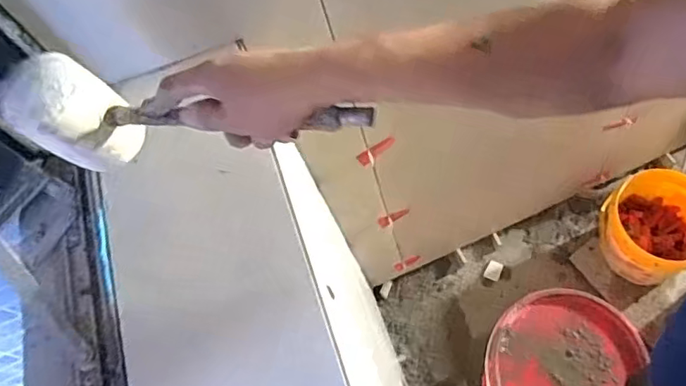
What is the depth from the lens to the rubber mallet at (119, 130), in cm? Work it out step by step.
Edge pixels: (14, 65), (369, 126)
Real size across the line of sight: about 30.1 cm
Apparent size = sqrt((369 - 14)^2 + (126 - 65)^2) = 360 px
Focal length: about 550 px
Distance from the camera = focal length * real size / apparent size = 550 * 30.1 / 360 = 46.0 cm
